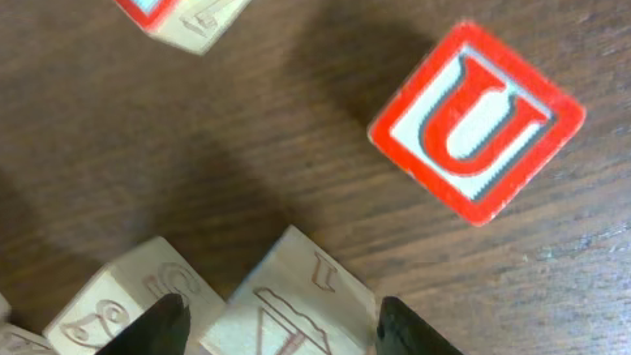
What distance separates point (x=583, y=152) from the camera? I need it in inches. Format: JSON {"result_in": 4.5}
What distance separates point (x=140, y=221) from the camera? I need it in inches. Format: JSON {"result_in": 5.3}
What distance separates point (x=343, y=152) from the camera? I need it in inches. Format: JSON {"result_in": 4.8}
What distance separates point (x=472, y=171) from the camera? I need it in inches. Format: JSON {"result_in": 3.5}
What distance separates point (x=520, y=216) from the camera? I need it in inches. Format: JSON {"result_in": 4.7}
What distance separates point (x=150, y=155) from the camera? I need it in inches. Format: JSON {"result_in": 5.2}
